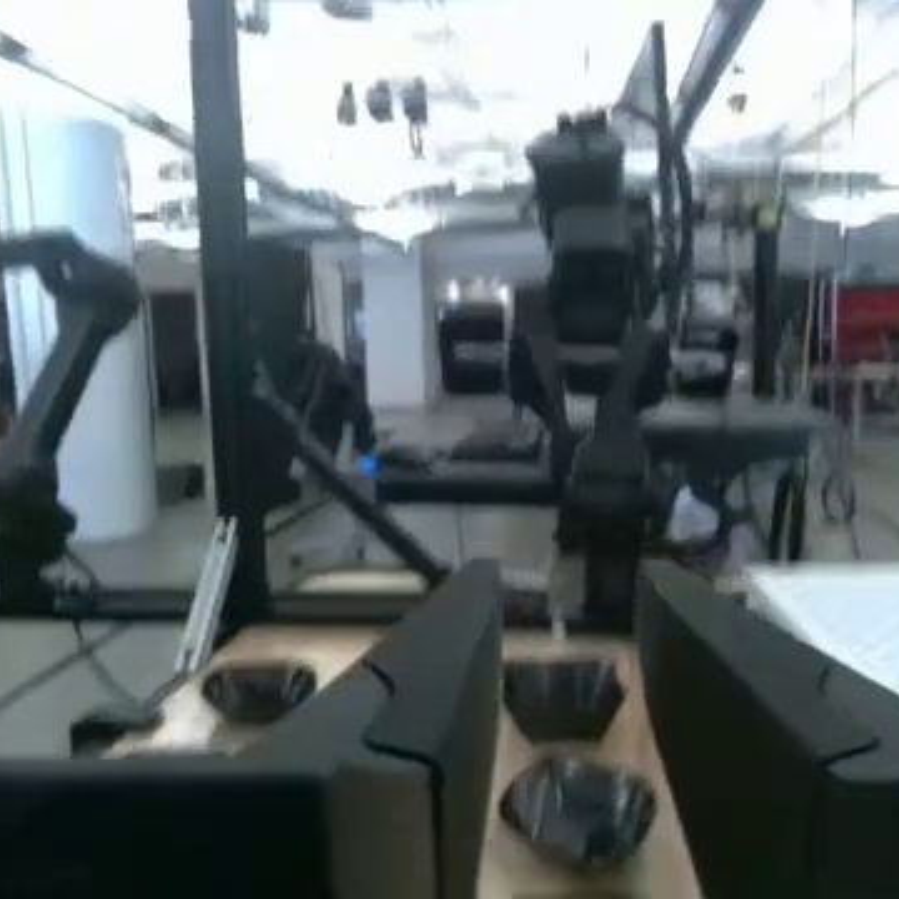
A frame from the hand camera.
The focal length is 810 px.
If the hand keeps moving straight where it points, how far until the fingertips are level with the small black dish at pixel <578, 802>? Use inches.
9.9

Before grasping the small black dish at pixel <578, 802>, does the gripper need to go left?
No

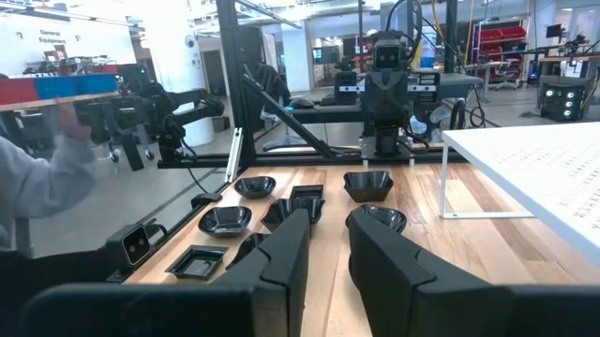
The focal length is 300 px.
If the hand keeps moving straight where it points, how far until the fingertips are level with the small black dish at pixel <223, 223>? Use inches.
13.8

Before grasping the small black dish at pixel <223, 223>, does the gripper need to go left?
Yes

